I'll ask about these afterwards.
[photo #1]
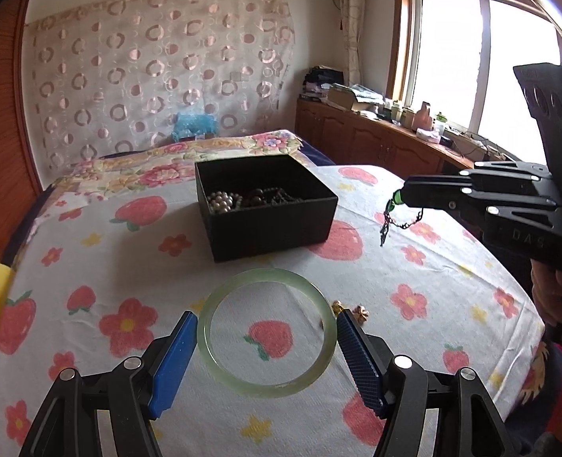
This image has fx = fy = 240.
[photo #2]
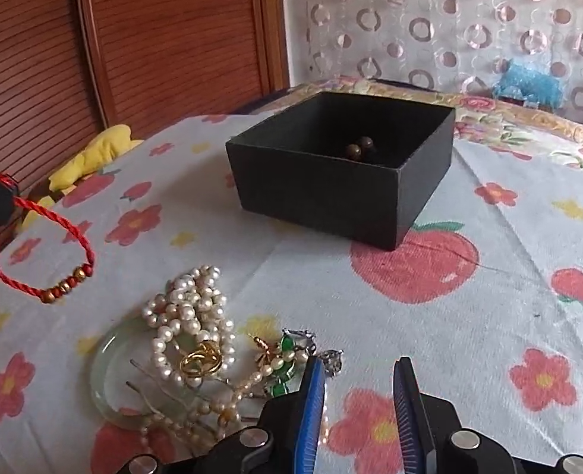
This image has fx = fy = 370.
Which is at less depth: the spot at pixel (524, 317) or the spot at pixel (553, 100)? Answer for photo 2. The spot at pixel (524, 317).
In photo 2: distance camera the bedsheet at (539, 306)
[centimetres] Roughly 16.4cm.
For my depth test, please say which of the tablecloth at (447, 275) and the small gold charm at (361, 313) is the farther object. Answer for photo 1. The tablecloth.
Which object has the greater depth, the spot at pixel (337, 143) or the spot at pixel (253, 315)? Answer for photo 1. The spot at pixel (337, 143).
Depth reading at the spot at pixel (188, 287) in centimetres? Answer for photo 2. Roughly 19.5cm.
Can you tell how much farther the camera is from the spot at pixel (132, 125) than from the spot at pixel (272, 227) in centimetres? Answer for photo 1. Roughly 137.2cm.
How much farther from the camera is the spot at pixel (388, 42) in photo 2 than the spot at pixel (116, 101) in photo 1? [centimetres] 48.6cm.
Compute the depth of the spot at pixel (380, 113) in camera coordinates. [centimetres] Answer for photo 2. Roughly 29.7cm.
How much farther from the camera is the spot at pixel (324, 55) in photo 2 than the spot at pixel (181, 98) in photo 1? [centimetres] 45.3cm.
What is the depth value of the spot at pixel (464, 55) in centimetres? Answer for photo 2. Roughly 170.0cm.
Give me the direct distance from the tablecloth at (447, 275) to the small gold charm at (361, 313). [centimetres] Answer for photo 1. Roughly 15.0cm.
